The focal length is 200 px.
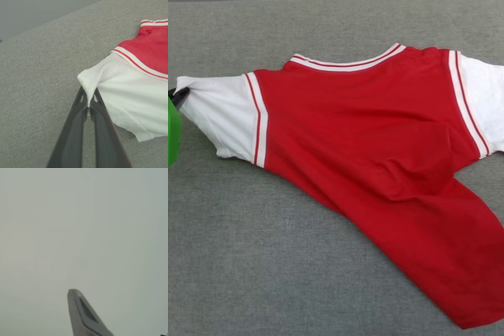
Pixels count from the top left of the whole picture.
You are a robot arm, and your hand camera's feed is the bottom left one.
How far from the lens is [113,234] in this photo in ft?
1.756

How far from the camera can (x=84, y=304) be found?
0.095m

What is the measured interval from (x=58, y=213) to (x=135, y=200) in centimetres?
17.4

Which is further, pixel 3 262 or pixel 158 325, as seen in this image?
pixel 158 325

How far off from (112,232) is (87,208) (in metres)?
0.084

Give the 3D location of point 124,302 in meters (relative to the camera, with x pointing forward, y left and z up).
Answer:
(0.591, -0.106, -0.139)

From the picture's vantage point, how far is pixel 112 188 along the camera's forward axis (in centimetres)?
50.6

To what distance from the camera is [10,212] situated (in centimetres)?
48.1

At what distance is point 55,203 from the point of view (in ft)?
1.618

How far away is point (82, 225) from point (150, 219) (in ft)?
0.503

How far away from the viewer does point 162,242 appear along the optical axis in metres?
0.558

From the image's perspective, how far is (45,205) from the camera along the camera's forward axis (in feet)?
1.611

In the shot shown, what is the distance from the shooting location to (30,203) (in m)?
0.484

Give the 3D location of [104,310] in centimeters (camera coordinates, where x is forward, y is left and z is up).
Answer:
(58.9, -5.5, -16.3)

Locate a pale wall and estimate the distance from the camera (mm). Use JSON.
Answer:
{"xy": [21, 210], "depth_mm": 485}

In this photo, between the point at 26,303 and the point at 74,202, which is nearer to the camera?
the point at 74,202

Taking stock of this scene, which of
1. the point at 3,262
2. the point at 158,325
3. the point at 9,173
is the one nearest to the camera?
the point at 9,173

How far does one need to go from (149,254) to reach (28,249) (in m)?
0.298
